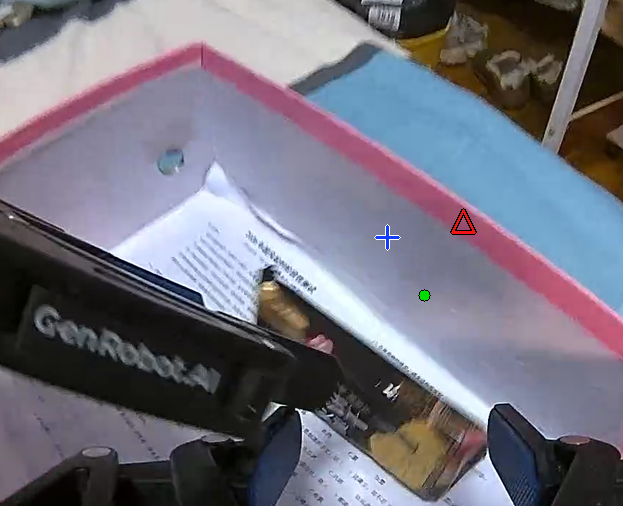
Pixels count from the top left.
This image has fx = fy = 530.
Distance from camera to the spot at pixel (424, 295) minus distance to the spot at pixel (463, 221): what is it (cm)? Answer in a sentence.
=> The spot at pixel (424, 295) is farther by 4.6 cm.
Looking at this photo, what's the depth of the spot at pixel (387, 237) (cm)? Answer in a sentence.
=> The camera is 24.8 cm from the spot at pixel (387, 237).
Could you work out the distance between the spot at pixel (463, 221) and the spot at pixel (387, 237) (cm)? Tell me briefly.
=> Roughly 5.0 cm.
